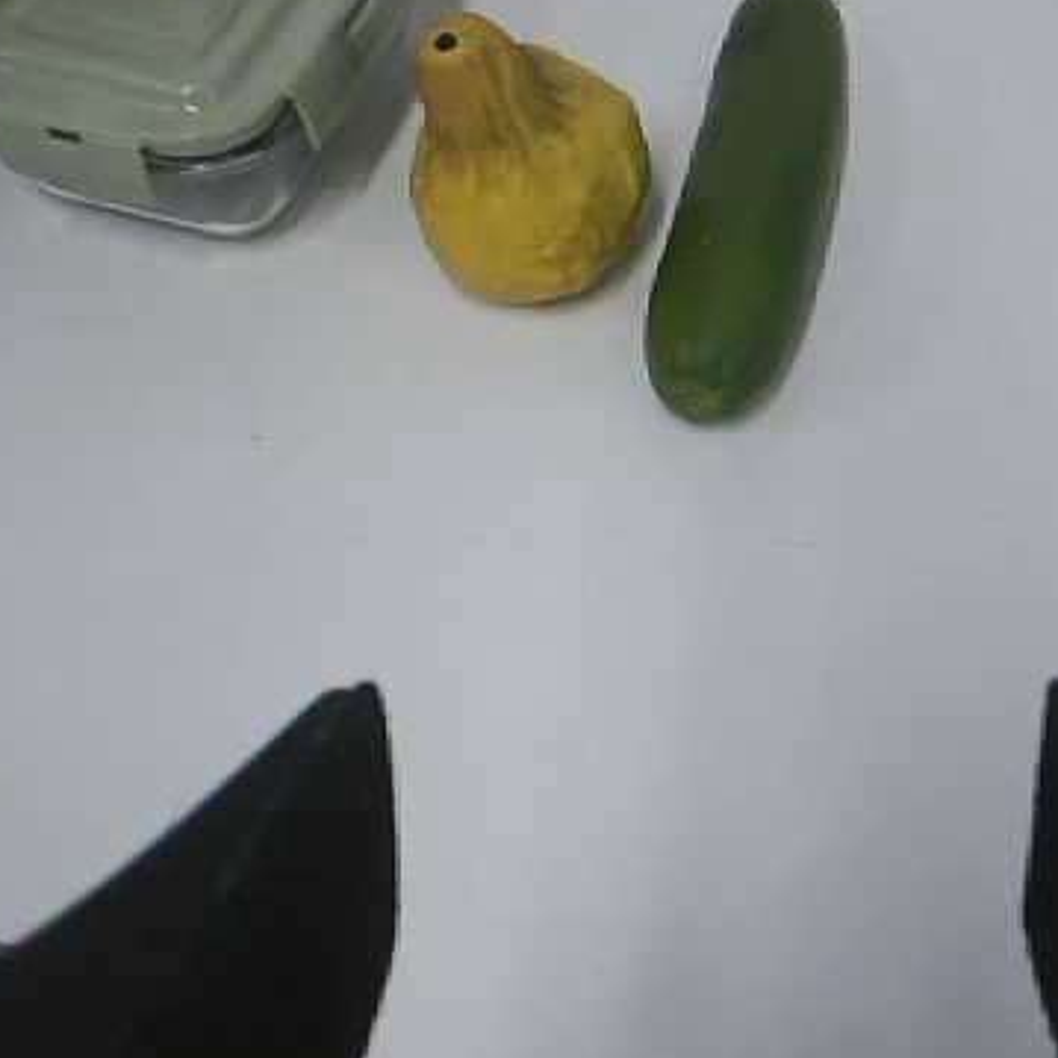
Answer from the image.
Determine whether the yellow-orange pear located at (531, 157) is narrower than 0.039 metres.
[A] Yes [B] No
B

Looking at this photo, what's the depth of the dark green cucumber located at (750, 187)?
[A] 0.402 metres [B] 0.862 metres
A

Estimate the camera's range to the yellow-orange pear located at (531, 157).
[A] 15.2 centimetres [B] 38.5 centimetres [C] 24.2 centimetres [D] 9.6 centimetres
B

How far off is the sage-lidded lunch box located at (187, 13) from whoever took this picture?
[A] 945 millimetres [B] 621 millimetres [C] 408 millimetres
C

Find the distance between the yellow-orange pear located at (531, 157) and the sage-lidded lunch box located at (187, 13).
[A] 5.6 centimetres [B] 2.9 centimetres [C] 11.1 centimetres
C

